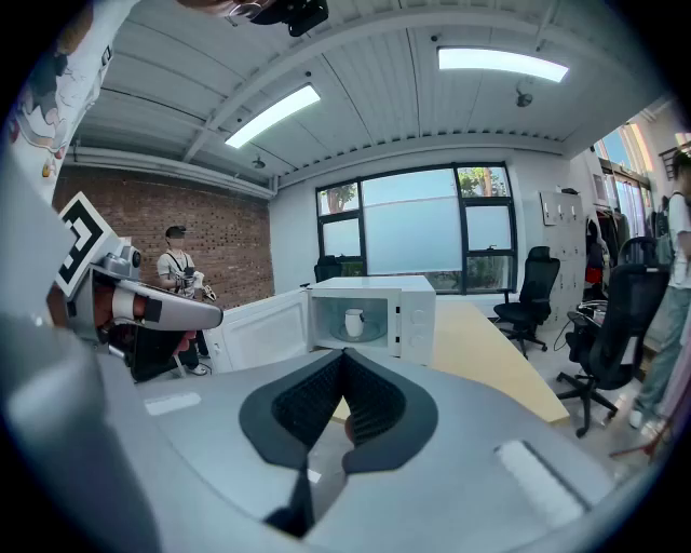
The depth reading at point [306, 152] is 2.10 m.
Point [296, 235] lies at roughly 2.85 m from the camera.
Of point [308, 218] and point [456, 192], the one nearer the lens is point [456, 192].
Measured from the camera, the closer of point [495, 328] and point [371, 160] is point [495, 328].
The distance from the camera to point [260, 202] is 2.78 m.
